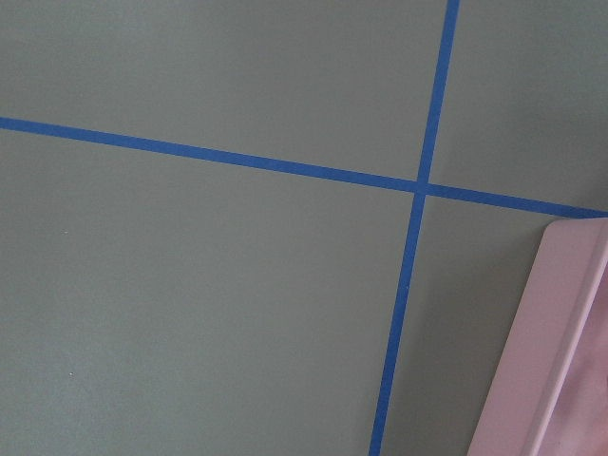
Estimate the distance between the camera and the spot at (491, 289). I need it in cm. 38.3
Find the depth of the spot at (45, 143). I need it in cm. 38.5
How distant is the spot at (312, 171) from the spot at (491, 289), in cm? 18.6
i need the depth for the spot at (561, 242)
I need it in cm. 34.0
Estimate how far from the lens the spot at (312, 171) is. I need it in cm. 38.0
